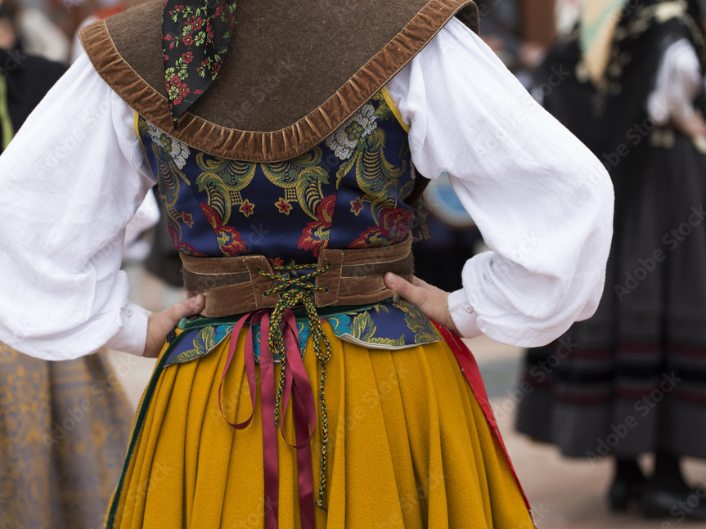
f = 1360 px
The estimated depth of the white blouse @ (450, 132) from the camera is 164 centimeters.
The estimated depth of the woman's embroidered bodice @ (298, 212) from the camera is 167 centimeters.
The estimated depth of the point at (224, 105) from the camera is 167 centimeters.
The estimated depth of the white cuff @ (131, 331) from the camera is 181 centimeters.
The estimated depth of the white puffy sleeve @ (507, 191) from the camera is 165 centimeters.
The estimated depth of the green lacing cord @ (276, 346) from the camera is 170 centimeters.
